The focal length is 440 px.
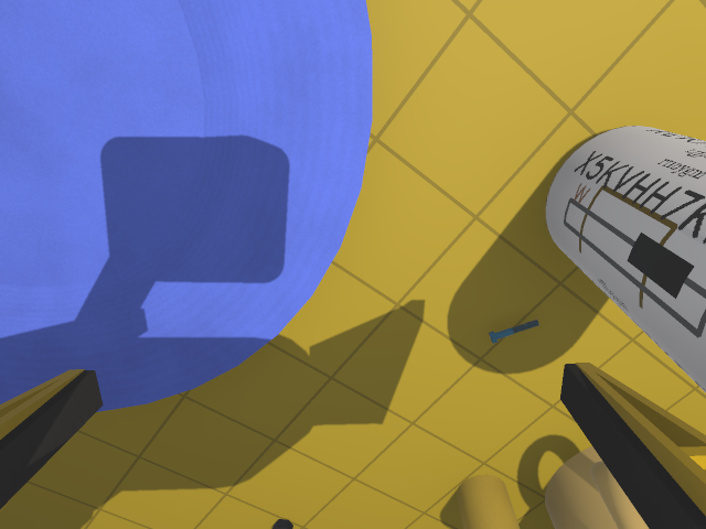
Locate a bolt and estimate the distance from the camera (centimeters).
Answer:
[512,331], 18.3 centimeters

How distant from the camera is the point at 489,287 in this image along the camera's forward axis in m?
0.18

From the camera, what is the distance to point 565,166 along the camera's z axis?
14.9 cm

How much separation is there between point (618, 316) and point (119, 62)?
212 millimetres

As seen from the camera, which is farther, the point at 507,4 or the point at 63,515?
the point at 63,515

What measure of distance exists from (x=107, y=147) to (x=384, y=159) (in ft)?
0.31

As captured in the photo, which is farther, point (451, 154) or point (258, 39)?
point (451, 154)

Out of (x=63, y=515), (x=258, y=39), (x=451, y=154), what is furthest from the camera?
(x=63, y=515)

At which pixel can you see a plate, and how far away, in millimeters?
(125, 185), 159 millimeters

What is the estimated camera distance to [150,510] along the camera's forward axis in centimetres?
24.2

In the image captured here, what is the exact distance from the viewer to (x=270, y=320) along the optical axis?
169mm

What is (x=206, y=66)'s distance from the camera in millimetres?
140

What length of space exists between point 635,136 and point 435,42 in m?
0.07

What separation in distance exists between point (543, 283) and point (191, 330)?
5.65 inches

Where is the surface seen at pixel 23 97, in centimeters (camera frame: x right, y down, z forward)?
(-10.5, -5.4, 14.7)

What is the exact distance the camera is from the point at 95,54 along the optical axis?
140 millimetres

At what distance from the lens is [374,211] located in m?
0.17

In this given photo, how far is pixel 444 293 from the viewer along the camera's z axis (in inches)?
7.08

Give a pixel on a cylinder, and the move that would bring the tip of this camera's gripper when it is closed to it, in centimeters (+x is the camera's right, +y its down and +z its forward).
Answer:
[485,504], offset (7.1, 9.4, 11.9)

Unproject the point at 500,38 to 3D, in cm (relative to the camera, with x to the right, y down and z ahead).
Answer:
(4.8, -7.3, 13.8)
